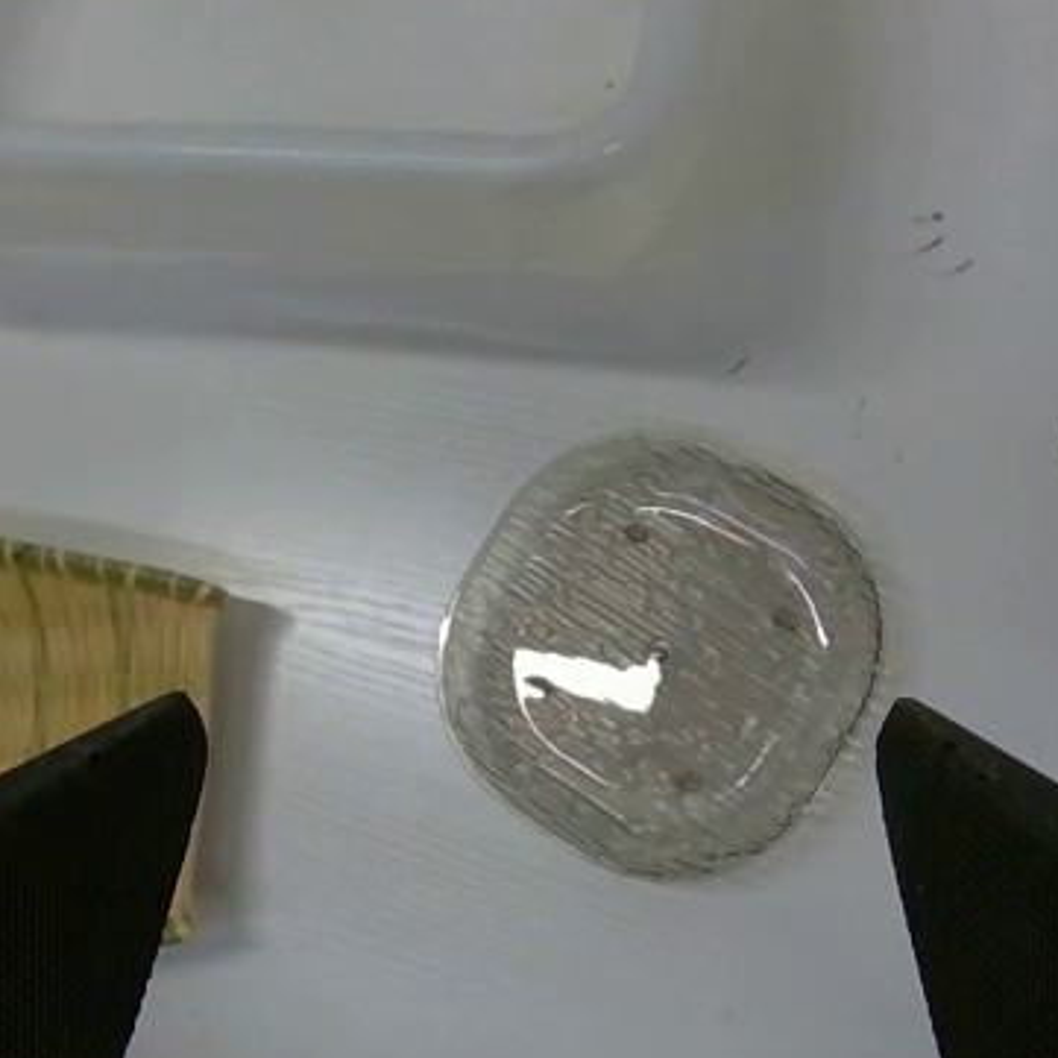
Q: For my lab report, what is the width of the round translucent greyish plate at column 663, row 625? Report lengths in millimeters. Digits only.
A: 147
